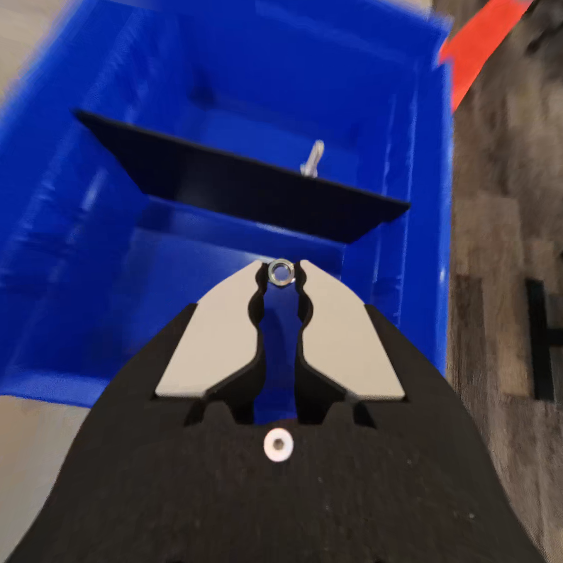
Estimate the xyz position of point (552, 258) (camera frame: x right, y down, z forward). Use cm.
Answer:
(142.2, -12.2, 123.8)

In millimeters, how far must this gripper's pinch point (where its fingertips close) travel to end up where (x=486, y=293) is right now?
1384

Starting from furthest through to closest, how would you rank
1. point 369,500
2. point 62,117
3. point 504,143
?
1. point 504,143
2. point 62,117
3. point 369,500

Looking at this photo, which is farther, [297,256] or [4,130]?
[297,256]

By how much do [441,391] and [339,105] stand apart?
0.259 meters

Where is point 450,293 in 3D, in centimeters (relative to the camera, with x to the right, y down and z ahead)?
(78.3, 5.6, 109.3)

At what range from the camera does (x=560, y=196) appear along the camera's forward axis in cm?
134.8

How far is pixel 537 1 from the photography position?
1.705 metres

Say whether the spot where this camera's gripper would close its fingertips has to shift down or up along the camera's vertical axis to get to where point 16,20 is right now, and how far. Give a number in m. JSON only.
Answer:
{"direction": "up", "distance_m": 0.236}

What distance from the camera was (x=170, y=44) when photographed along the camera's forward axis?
0.194 meters

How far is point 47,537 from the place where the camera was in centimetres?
4.1

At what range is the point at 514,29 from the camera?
5.317ft

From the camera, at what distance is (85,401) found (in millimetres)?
125

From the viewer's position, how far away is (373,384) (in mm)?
65

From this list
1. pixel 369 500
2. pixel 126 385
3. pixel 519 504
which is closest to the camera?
pixel 369 500

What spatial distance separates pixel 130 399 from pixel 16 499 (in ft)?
0.633

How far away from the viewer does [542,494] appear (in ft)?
3.169

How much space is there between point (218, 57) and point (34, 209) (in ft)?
0.652

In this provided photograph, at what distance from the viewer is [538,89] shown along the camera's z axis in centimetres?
152.8

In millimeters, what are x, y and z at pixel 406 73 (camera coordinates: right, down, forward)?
(102, -169, 192)

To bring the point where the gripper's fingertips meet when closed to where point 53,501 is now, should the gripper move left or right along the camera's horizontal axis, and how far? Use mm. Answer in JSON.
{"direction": "left", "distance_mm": 43}

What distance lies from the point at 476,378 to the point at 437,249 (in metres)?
1.254

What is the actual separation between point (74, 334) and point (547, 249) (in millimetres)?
1897

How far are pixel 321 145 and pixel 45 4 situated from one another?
308 millimetres

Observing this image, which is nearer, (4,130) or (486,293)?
(4,130)

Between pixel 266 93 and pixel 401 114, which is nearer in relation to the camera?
pixel 401 114

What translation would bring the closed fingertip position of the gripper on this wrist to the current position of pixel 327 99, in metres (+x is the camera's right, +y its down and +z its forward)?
(0.044, -0.164, 0.083)
